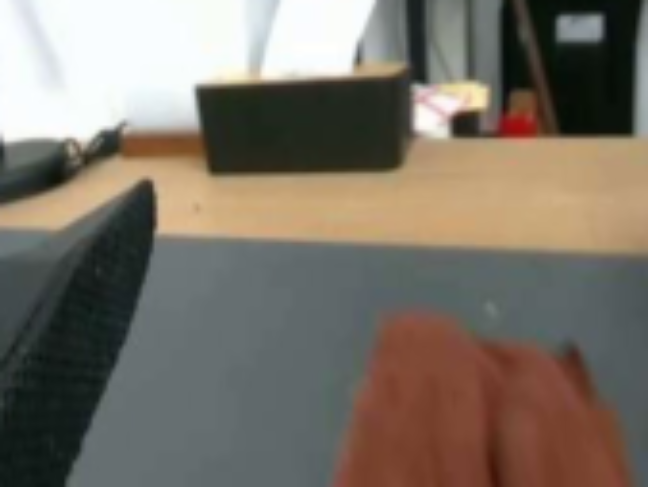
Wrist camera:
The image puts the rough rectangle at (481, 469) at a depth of twenty-seven centimetres.
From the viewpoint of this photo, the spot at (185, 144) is eighty centimetres away.
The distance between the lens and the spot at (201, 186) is sixty-nine centimetres.
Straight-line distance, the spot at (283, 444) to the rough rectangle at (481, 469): ten centimetres.
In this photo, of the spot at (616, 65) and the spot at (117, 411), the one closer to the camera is the spot at (117, 411).
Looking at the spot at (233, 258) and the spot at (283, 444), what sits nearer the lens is the spot at (283, 444).
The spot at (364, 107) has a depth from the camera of sixty-five centimetres.
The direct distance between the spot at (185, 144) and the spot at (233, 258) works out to thirty-two centimetres.
